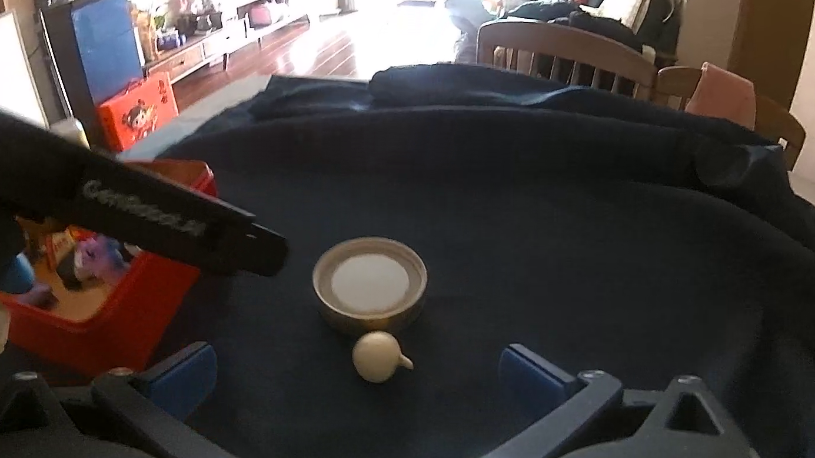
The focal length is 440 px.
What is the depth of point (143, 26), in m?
2.234
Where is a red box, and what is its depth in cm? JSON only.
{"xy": [133, 308], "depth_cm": 24.9}
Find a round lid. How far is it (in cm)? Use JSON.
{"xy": [370, 286], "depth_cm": 29.0}
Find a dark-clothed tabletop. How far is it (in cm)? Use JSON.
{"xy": [574, 256], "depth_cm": 32.6}
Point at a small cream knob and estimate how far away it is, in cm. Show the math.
Location: (378, 357)
Edge pixels: (367, 333), (390, 379)
Size in the image = √((390 - 367)² + (379 - 333)²) = 51 px
Actual size ≈ 3.0 cm
Depth = focal length × actual size / size in the image = 440 × 3.0 / 51 = 25.9 cm
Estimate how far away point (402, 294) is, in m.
0.282
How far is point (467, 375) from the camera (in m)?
0.254
